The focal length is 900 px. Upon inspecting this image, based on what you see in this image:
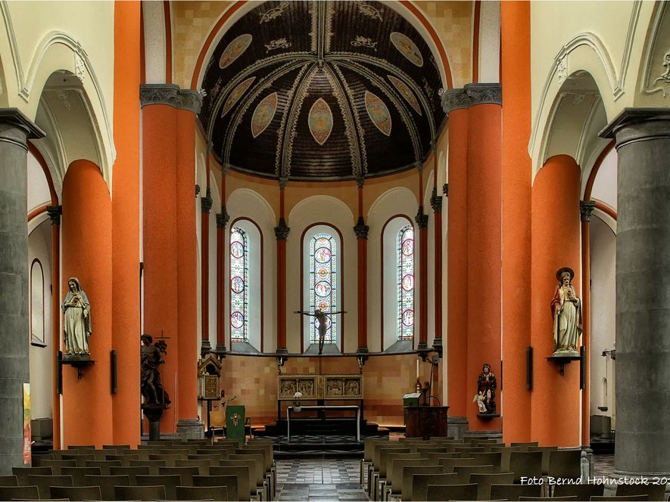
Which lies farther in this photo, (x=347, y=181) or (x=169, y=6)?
(x=347, y=181)

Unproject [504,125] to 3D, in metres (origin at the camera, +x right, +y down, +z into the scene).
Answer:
(2.78, -2.05, 14.77)

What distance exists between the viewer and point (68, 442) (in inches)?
544

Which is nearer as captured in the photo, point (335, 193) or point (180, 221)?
point (180, 221)

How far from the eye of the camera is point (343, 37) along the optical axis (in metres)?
25.1

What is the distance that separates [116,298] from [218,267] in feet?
44.1

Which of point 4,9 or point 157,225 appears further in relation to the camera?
point 157,225

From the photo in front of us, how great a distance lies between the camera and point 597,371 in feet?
76.6

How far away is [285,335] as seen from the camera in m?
29.7

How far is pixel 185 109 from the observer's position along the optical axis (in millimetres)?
20518

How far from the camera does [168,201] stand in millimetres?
19983

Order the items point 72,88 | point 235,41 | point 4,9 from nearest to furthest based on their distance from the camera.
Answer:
point 4,9
point 72,88
point 235,41

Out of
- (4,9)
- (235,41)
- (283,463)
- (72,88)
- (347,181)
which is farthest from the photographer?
(347,181)

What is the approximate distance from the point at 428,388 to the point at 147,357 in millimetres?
10009

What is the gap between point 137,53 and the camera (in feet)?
52.9

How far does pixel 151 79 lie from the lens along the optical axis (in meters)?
20.4

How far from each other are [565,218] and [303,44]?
542 inches

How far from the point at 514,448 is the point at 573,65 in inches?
200

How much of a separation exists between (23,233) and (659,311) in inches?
269

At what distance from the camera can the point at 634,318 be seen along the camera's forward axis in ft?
31.1

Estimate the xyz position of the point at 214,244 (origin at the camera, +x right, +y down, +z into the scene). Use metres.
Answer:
(-3.72, -0.20, 27.76)

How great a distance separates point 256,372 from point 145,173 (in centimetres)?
1053

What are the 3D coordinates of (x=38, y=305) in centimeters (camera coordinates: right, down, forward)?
(-809, 148, 2444)
